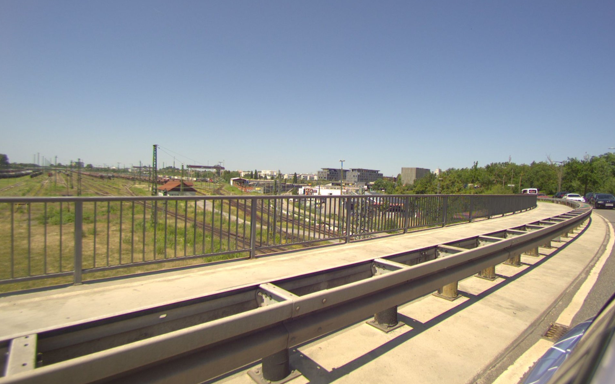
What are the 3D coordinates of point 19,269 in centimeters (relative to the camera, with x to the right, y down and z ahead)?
(-2745, 710, 3034)

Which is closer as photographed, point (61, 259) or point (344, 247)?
point (61, 259)

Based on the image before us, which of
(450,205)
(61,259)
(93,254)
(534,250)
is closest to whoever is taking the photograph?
(534,250)

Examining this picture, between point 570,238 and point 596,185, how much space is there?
255 feet

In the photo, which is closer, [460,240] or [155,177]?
[460,240]

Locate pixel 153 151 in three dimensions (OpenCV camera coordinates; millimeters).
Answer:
(-26136, -6623, 54237)

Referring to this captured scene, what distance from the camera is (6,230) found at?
49023 mm

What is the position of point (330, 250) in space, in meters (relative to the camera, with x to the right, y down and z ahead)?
(3.23, 7.93, 45.15)

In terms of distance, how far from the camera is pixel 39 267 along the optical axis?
31.3 m

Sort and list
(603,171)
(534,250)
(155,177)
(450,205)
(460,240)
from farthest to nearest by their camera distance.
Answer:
1. (603,171)
2. (155,177)
3. (450,205)
4. (460,240)
5. (534,250)

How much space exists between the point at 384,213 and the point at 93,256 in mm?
39034

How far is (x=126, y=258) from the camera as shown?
36150mm

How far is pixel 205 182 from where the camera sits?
197 feet

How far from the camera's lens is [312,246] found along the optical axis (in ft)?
157

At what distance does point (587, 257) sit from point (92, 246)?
156ft

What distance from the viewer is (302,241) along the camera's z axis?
1992 inches

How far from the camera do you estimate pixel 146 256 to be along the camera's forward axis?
36.7m

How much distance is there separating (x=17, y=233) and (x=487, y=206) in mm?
60451

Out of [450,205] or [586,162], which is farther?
[586,162]

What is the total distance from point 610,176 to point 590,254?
79871 millimetres

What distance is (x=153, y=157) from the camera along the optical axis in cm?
5434

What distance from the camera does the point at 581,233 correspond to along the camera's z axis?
10.2m

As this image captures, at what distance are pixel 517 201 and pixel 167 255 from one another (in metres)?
34.8
